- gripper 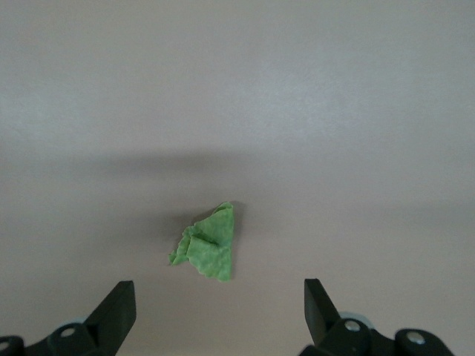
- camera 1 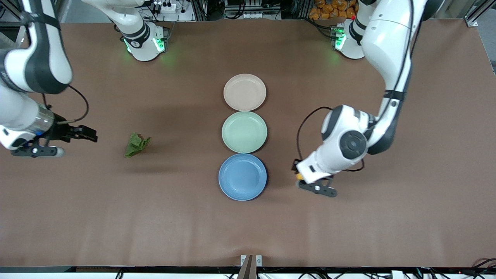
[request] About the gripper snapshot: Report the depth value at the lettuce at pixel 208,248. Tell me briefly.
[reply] About 408 millimetres from the camera.
